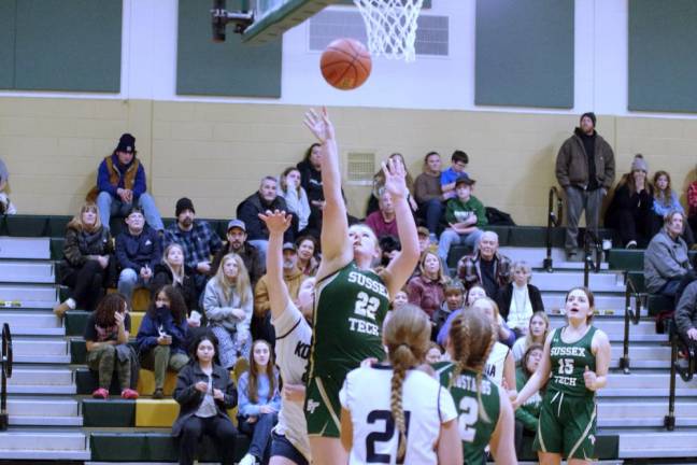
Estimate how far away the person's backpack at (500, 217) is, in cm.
1483.6
